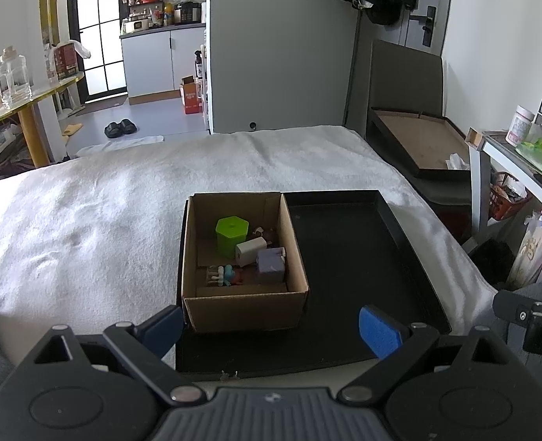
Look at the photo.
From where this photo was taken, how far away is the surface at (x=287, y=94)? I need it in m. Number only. 1.58
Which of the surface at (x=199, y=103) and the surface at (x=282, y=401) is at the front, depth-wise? surface at (x=282, y=401)
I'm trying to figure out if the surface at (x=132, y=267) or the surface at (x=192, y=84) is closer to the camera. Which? surface at (x=132, y=267)
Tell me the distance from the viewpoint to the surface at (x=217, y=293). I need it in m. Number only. 0.38
